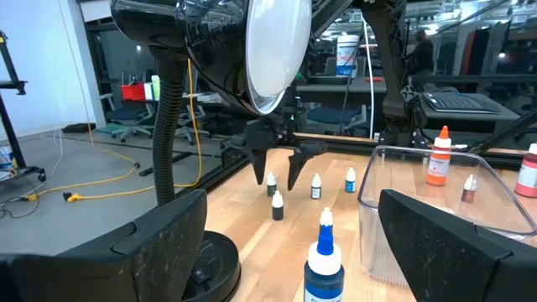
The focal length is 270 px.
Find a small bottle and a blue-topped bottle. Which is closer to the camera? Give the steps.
Small bottle: pixel (439, 160), depth: about 44.6 cm
Blue-topped bottle: pixel (323, 268), depth: about 21.5 cm
Compare the depths: 21.5 < 44.6
Answer: blue-topped bottle
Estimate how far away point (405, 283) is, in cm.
30.6
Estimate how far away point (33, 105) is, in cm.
297.9
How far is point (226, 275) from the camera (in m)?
0.297
